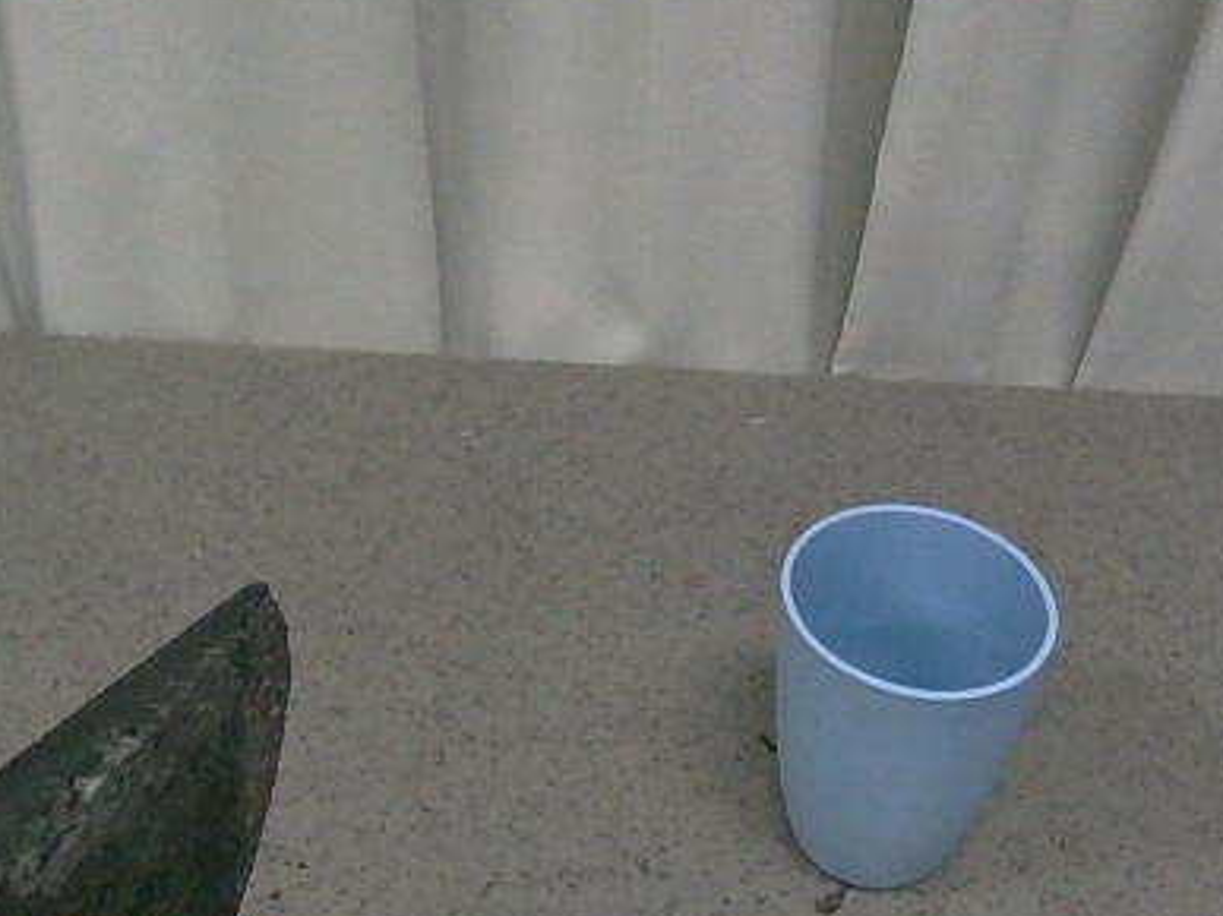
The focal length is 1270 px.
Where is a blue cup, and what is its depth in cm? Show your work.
Location: (924, 620)
Edge pixels: (918, 506), (918, 879)
Span in pixels = 879 - 506 = 373 px
True span ~ 11.4 cm
Depth = focal length * true span / span in pixels = 1270 * 11.4 / 373 = 38.8 cm
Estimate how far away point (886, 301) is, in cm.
61.0
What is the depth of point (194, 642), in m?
0.09
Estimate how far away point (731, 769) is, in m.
0.43
